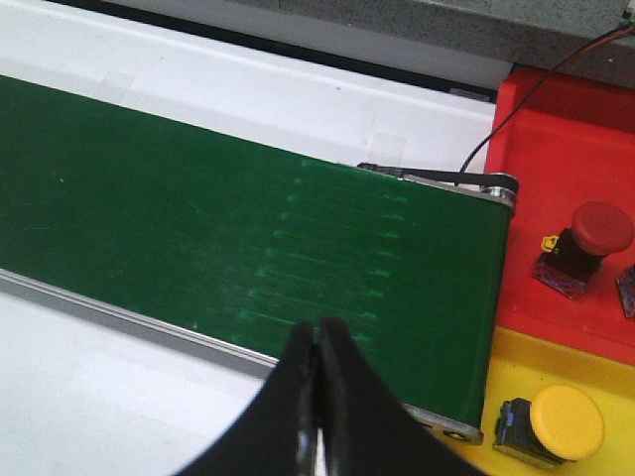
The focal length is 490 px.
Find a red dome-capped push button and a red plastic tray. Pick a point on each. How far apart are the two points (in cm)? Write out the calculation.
Red dome-capped push button: at (602, 230), depth ≈ 31.3 cm
Red plastic tray: at (568, 146), depth ≈ 44.1 cm
Difference across the image ≈ 8.7 cm
Depth difference = 44.1 - 31.3 = 12.8 cm
Total distance = √(difference across the image² + depth difference²) = √(8.7² + 12.8²) = 15.5 cm
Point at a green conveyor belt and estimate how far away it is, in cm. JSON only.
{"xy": [228, 238], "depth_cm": 32.4}
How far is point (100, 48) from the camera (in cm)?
51.7
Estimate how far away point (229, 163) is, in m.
0.354
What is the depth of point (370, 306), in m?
0.300
